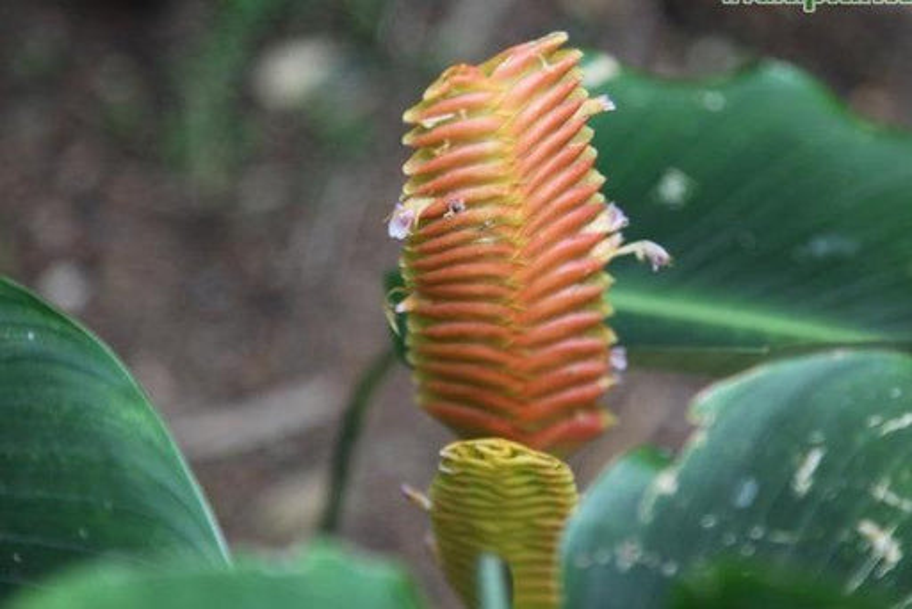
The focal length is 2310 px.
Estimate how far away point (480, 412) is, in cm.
63.5
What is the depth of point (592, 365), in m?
0.629
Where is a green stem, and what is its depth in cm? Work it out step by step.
Location: (351, 438)
Opposite edges: (323, 531), (385, 349)
Apparent span = √((385 - 323)² + (531 - 349)²) = 192 px
Real span ≈ 7.2 cm
Distance = focal length × real span / apparent span = 2310 × 7.2 / 192 = 86.6 cm
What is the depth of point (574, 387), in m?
0.631
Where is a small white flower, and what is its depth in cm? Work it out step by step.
Location: (647, 253)
Opposite edges: (620, 248), (670, 259)
Apparent span = √((670 - 620)² + (259 - 248)²) = 51 px
Real span ≈ 1.4 cm
Distance = focal length × real span / apparent span = 2310 × 1.4 / 51 = 63.4 cm
